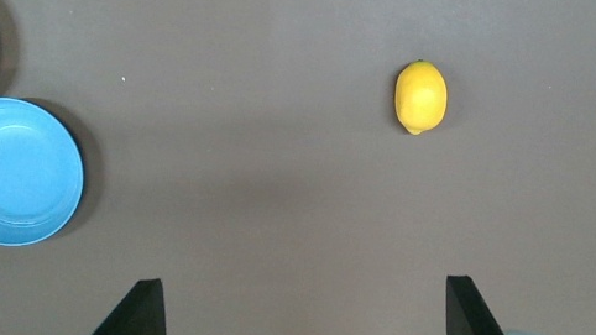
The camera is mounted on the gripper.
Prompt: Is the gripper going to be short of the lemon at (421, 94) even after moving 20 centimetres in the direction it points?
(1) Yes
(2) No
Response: 1

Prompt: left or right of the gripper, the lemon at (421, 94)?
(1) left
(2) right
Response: 2

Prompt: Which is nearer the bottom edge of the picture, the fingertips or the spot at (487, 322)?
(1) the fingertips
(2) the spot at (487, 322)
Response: 2

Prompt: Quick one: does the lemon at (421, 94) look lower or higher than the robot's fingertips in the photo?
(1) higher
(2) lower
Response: 1

